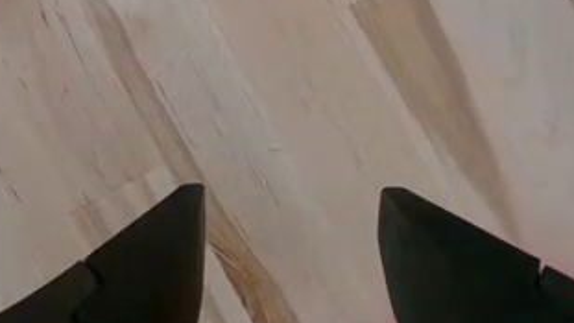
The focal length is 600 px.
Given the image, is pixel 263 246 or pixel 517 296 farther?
pixel 263 246

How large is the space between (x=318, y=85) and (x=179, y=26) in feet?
0.20

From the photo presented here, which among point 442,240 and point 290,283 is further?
point 290,283

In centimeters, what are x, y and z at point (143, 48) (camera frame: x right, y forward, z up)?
(-5.7, 23.0, 4.4)

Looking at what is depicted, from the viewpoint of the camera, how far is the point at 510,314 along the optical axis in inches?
2.66

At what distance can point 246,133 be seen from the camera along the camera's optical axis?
0.23 m

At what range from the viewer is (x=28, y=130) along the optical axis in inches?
8.78

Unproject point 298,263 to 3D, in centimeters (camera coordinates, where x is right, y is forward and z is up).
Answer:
(0.4, 23.3, -3.8)

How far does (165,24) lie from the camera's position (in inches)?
9.10

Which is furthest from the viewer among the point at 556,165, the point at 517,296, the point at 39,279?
the point at 556,165

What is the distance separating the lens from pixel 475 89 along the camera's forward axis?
245mm

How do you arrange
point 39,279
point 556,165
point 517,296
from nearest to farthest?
point 517,296
point 39,279
point 556,165

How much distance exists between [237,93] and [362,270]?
0.08 meters

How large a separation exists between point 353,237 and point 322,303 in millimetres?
28

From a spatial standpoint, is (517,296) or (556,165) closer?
(517,296)

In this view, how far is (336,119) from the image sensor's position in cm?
23.7

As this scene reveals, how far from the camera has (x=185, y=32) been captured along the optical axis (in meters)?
0.23

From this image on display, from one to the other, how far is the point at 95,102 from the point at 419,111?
0.13 meters

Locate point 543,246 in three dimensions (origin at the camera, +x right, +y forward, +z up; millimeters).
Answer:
(100, 245, -33)

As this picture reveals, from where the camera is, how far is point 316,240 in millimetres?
234

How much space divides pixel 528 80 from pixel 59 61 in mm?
188

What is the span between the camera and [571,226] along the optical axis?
0.808 feet

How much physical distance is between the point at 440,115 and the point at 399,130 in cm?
1.8
